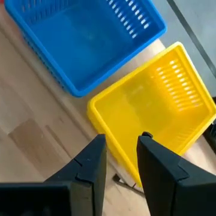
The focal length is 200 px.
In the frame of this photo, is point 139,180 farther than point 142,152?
Yes

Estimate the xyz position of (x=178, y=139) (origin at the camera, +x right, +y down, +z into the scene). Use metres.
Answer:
(0.094, 0.042, 0.262)

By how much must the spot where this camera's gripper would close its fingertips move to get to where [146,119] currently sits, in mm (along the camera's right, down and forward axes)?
(51, 0, 198)

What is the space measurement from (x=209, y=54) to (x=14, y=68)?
1886mm

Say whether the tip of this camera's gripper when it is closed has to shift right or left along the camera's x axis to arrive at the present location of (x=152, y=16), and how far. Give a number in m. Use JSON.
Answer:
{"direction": "right", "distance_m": 0.048}

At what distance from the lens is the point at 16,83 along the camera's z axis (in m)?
0.262

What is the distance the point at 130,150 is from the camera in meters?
0.302

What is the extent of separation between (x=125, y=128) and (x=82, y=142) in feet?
0.223

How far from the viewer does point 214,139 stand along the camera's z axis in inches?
16.05

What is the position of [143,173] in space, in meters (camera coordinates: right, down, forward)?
(0.017, 0.031, 0.092)

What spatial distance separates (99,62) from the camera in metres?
0.284

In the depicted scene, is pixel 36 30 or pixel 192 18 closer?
pixel 36 30

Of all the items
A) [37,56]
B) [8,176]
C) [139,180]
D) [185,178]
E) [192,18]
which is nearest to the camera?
[185,178]

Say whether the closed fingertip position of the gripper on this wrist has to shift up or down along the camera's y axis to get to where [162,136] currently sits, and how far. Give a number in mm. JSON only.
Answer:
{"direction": "down", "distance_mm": 25}

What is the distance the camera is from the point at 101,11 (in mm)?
286

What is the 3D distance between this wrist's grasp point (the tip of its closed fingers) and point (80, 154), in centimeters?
3.7

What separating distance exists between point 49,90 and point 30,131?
0.063m

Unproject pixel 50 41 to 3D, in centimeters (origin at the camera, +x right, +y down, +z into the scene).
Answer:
(-7.8, -8.9, 26.0)

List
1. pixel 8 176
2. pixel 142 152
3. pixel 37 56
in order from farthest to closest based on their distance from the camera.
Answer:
pixel 37 56 → pixel 8 176 → pixel 142 152

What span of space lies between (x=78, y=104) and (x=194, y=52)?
1.672m

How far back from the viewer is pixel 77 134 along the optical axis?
291 millimetres

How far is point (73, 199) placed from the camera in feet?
0.116

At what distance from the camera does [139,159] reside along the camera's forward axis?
0.098m

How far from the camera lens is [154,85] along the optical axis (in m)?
0.307

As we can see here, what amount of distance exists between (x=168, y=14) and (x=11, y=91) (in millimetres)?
1673
